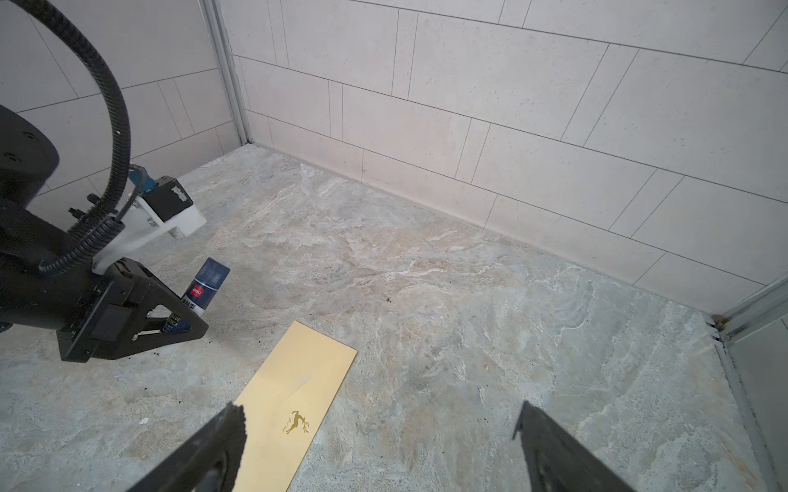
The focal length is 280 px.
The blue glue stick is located 27.0 cm from the end effector's fingertips.
